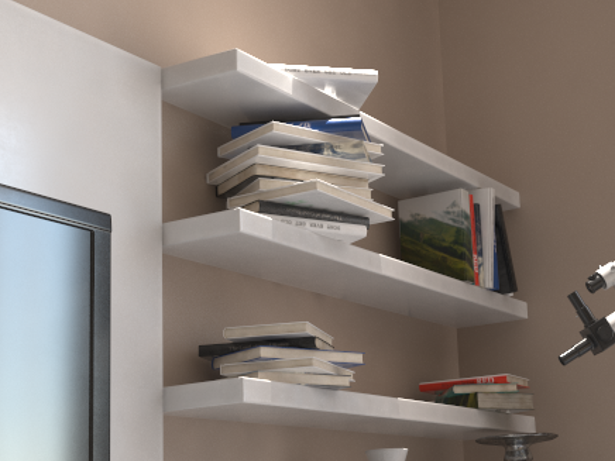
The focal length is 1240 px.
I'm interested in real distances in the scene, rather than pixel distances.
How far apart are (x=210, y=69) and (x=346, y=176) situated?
381 mm

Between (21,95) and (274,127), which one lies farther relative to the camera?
(274,127)

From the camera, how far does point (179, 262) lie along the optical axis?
261 centimetres

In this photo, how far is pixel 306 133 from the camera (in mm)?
2613

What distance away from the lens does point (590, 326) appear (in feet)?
7.64

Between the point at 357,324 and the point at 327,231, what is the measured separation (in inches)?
22.7

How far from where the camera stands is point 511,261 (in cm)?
335

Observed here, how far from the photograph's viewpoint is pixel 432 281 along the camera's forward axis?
3029mm

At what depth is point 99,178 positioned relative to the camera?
2.39m

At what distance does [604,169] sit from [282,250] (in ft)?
4.11

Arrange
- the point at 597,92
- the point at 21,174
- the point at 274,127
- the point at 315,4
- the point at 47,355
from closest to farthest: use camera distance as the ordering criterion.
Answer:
the point at 47,355
the point at 21,174
the point at 274,127
the point at 315,4
the point at 597,92

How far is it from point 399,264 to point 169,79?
702 mm

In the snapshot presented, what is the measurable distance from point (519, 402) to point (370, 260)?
2.25ft

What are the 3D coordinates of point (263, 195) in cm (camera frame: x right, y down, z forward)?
(-9, -7, 260)

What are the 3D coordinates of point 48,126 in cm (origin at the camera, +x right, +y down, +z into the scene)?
(-45, -19, 230)

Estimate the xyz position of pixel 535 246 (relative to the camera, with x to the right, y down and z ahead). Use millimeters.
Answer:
(652, 44, 3508)

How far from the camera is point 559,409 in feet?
11.1

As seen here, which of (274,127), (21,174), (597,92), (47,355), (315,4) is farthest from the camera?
(597,92)

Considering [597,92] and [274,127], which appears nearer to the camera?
[274,127]

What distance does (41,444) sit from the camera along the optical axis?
197cm

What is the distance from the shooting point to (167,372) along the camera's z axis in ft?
8.27

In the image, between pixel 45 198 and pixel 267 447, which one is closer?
pixel 45 198

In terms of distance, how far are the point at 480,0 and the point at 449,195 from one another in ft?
2.68
